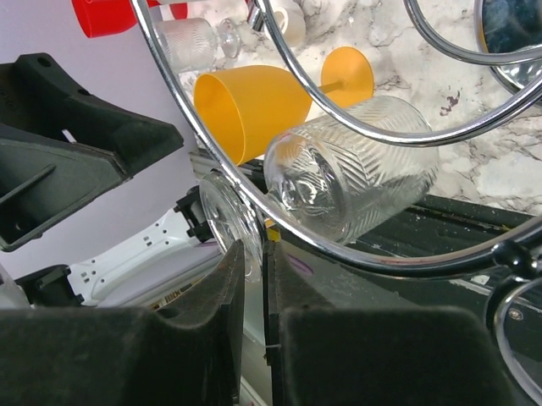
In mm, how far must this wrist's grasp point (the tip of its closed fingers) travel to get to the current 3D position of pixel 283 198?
29

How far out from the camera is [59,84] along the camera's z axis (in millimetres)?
216

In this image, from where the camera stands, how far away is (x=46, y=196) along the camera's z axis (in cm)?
17.2

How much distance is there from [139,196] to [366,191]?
2.384 feet

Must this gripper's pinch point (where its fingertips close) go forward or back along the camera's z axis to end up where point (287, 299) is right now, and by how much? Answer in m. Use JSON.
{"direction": "back", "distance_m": 0.067}

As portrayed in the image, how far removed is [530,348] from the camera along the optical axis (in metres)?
0.313

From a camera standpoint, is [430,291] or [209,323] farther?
[430,291]

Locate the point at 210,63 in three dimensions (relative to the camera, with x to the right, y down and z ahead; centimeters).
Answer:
(-9.3, -20.9, 48.8)

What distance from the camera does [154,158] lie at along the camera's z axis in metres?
0.213

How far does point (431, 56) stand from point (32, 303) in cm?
59.5

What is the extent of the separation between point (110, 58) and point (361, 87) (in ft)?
1.861

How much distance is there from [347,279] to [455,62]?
1.090 feet

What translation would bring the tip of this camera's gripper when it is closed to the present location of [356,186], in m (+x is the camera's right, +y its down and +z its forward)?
(0.045, -0.028, 0.006)

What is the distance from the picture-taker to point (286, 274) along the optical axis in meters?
0.102

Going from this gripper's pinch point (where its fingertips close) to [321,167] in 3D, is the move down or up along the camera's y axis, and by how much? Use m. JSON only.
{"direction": "up", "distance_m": 0.037}

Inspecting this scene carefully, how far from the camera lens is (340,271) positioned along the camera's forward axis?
1.684 ft

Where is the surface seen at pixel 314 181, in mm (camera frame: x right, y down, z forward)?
(19, -11, 155)

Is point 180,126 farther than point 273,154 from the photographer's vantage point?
Yes

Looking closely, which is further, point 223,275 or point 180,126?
point 180,126

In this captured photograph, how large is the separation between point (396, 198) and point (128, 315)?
15.6cm

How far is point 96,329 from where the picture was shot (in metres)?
0.032

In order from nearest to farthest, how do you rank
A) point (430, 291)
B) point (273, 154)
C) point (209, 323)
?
point (209, 323), point (273, 154), point (430, 291)

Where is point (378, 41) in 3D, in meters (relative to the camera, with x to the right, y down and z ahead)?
(0.101, -0.160, 0.319)

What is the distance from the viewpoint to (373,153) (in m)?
0.159

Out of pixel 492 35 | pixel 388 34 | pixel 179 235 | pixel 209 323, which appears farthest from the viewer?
pixel 179 235

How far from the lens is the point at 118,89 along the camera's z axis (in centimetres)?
69.8

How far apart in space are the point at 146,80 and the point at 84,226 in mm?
350
